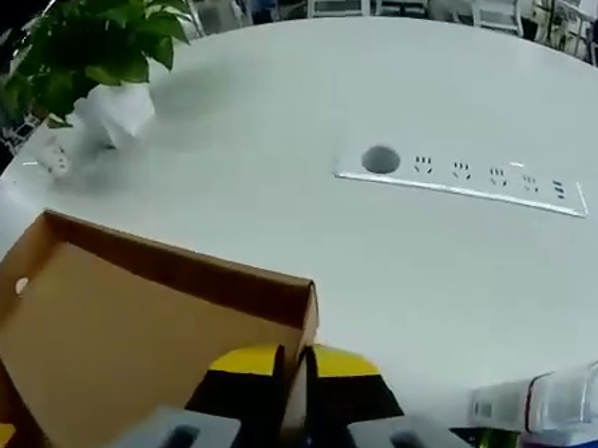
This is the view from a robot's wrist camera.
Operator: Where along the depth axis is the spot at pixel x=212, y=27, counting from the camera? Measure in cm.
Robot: 362.4 cm
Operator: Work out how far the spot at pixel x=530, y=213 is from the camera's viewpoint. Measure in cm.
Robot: 20.6 cm
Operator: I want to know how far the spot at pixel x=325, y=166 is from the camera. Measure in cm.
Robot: 29.0 cm
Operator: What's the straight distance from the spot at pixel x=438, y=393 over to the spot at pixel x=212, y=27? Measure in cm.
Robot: 504.0 cm
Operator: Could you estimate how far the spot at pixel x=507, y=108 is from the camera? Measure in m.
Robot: 0.293 m
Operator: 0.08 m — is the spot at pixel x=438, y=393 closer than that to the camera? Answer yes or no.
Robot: No
